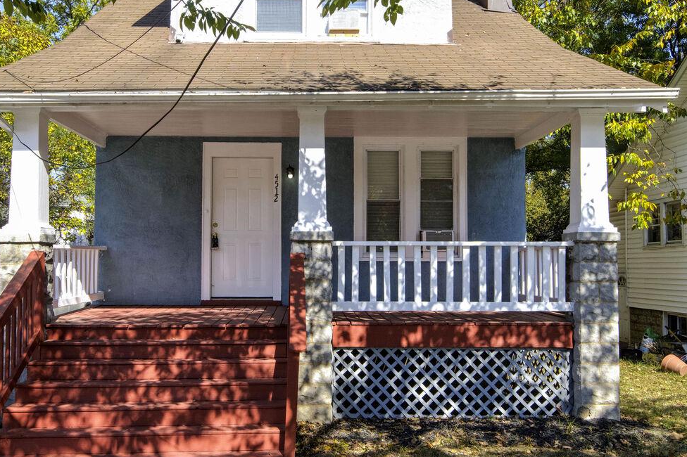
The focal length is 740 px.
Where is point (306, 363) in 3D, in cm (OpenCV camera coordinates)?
(-39, 137, 774)

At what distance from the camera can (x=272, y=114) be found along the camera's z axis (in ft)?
28.5

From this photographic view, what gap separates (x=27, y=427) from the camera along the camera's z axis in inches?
254

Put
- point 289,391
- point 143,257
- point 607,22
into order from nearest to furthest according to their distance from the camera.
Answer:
point 289,391, point 143,257, point 607,22

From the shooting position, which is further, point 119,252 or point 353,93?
point 119,252

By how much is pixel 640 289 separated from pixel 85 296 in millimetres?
13432

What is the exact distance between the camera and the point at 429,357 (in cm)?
849

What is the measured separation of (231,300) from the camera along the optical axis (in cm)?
984

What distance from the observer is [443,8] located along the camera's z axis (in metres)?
9.68

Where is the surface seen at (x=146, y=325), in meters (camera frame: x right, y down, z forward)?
(-2.03, 0.99, 7.64)

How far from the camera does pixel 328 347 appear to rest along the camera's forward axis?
25.4 feet

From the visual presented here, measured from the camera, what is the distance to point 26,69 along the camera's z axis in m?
8.25

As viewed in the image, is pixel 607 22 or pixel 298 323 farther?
pixel 607 22

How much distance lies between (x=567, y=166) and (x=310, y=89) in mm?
13376

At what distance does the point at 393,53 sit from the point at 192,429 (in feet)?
16.9

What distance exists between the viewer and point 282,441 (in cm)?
643

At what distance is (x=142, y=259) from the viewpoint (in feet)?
32.1

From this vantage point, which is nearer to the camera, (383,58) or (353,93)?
(353,93)

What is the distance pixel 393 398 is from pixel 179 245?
358 cm

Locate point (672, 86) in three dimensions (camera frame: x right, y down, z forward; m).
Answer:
(6.95, -3.02, 15.89)

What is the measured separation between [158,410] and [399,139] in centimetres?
502

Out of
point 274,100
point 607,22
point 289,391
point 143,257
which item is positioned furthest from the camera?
point 607,22

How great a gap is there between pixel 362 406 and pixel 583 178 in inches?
135
